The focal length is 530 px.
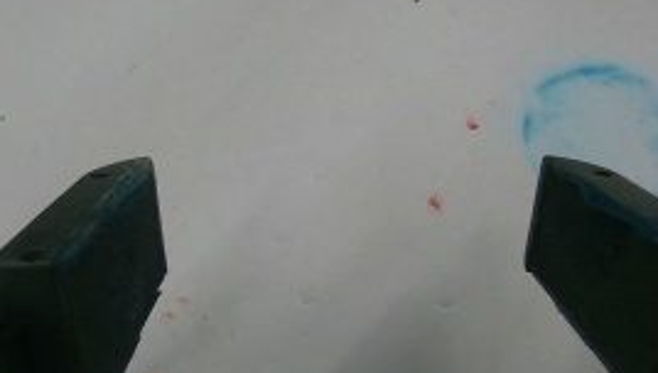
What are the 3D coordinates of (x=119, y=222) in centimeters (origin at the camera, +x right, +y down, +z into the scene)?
(-3.5, 0.6, 8.9)

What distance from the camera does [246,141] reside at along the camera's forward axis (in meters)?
0.178

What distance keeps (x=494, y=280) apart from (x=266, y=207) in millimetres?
69

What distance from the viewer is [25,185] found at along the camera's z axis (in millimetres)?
188

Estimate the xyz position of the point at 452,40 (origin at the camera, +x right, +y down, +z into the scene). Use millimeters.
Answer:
(42, -49, 184)

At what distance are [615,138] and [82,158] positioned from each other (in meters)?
0.172

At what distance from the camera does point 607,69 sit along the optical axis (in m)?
0.165

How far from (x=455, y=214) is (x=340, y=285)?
0.038 m

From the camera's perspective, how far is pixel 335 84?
184 mm

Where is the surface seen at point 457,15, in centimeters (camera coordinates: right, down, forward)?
(4.5, -5.9, 19.0)

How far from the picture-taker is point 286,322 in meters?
0.140

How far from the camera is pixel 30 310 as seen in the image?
72 mm

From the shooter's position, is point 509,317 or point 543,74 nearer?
point 509,317

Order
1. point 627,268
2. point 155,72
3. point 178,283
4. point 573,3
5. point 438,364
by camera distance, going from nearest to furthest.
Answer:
point 627,268
point 438,364
point 178,283
point 573,3
point 155,72

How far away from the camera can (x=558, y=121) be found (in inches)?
6.23

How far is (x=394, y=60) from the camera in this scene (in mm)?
185

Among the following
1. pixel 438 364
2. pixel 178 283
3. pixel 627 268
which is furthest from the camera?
pixel 178 283

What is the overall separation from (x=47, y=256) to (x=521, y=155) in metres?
0.126

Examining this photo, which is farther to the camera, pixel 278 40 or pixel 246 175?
pixel 278 40

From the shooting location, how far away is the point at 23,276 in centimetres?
7.0

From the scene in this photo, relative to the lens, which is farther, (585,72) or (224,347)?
(585,72)

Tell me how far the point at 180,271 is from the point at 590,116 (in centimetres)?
12.8

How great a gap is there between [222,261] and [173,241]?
19 mm
